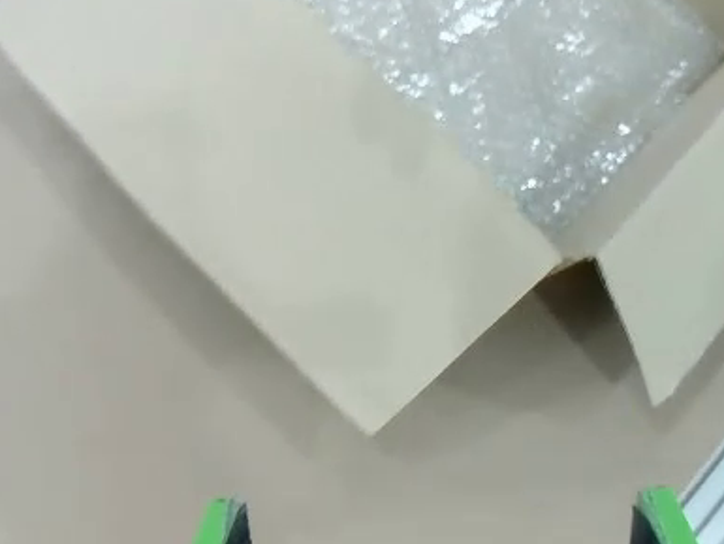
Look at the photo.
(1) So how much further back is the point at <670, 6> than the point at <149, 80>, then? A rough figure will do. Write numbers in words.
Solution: Nine centimetres
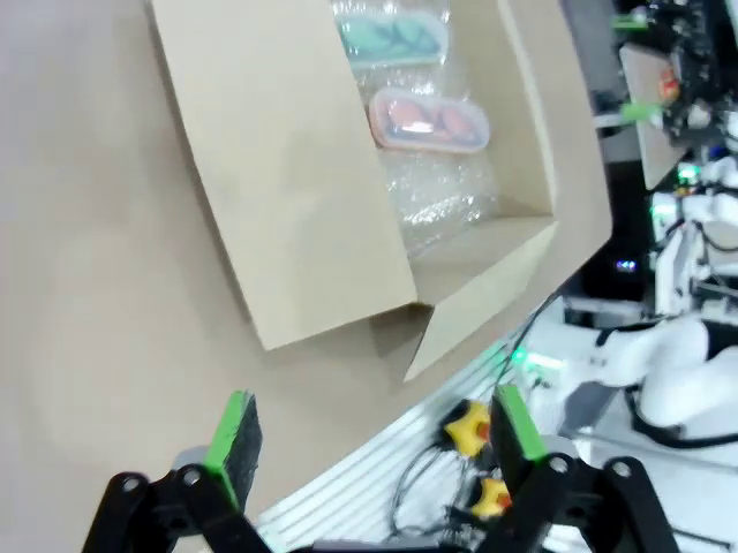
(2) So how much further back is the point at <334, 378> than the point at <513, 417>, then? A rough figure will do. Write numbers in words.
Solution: Thirty centimetres
